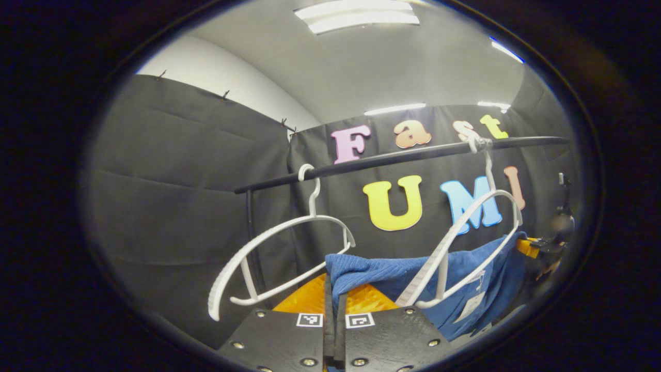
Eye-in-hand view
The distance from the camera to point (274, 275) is 80.6cm.
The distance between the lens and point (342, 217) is 92.7cm.
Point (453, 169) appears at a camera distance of 72.9cm.
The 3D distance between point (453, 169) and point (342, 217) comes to 71.4cm.
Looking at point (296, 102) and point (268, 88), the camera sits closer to point (268, 88).
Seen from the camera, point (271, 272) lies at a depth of 80.0cm.
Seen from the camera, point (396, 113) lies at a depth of 102.9cm.
